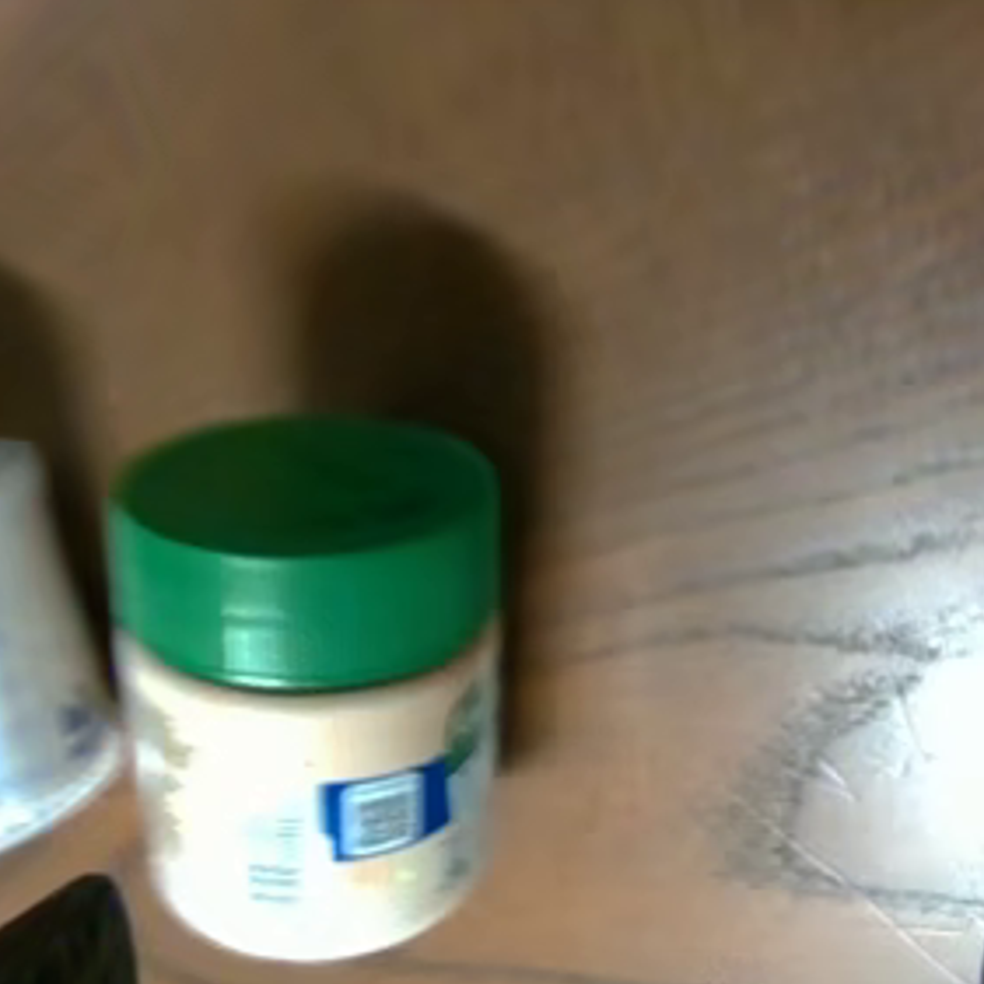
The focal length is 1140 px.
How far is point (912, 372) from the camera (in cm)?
17.1
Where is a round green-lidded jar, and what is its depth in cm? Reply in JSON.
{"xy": [302, 520], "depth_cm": 18.0}
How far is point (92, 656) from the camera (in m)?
0.292
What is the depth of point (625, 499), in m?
0.205
